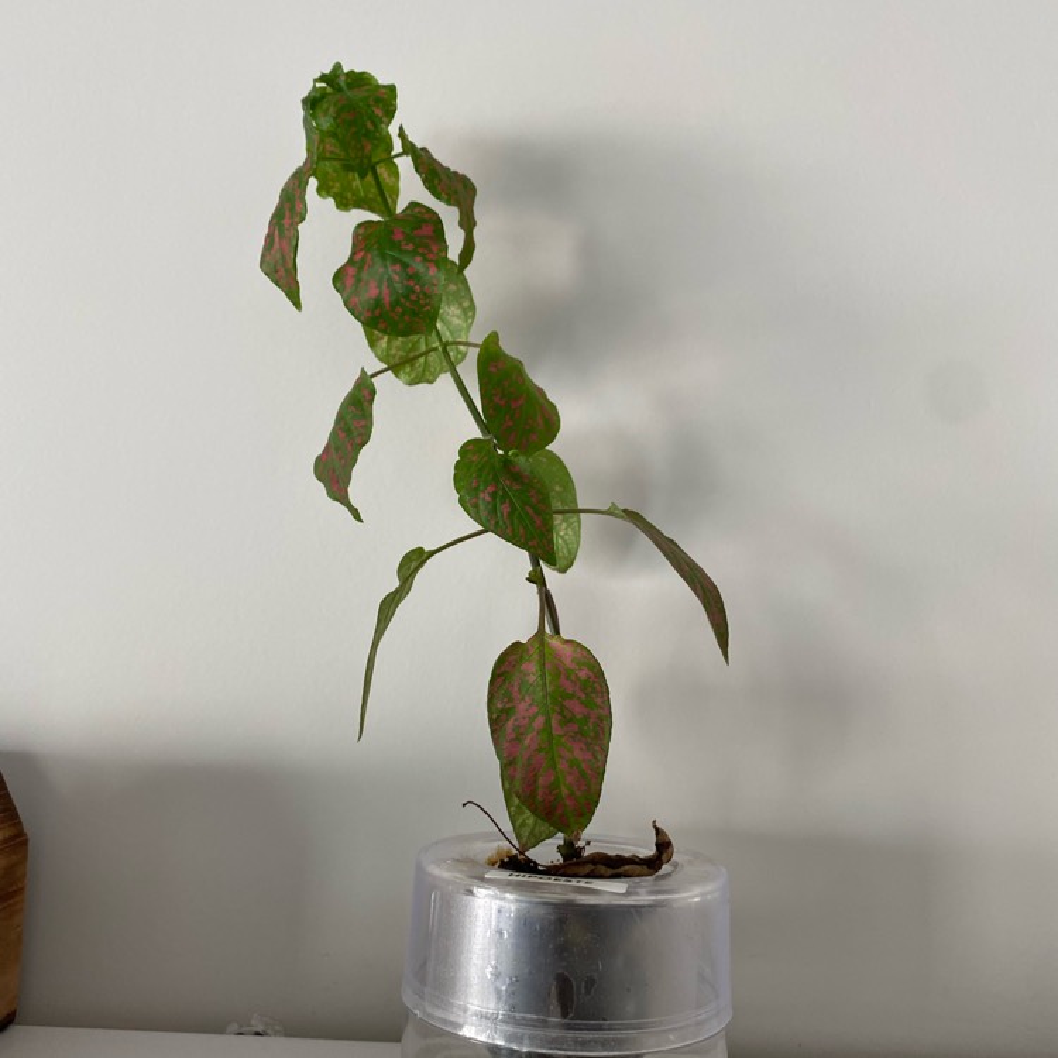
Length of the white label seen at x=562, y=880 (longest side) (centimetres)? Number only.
3.8
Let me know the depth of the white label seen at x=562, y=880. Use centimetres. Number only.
42.7
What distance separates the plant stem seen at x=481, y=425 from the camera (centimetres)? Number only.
45.6
